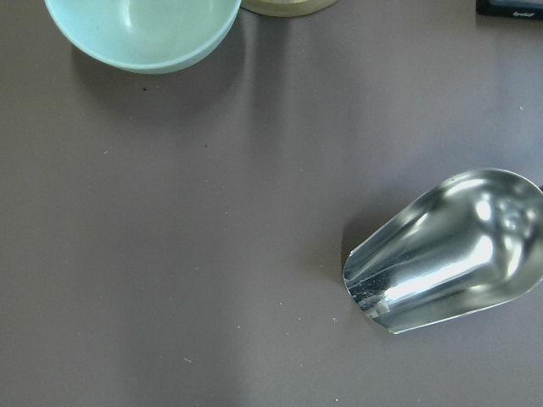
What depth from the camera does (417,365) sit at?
0.311m

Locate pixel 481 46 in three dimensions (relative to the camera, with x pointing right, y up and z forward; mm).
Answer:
(169, 126, 316)

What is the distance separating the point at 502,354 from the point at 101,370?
0.318 meters

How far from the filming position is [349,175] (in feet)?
1.025

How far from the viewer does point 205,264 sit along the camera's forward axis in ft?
1.014

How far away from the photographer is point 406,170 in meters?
0.313

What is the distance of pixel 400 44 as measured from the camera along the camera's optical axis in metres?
0.315

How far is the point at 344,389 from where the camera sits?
12.18 inches

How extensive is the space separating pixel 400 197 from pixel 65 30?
0.266 m

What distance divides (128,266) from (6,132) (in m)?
0.143

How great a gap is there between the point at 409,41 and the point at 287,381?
288 mm

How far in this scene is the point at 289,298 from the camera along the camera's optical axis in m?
0.310

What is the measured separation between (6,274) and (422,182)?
33.6 centimetres

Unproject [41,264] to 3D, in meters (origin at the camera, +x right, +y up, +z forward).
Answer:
(-0.181, -0.048, 0.306)

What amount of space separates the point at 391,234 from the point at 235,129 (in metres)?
0.146

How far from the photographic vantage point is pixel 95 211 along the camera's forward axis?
12.12 inches

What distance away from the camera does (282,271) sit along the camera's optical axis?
310 millimetres

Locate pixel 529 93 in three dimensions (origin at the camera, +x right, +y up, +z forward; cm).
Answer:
(20.7, 8.8, 31.6)
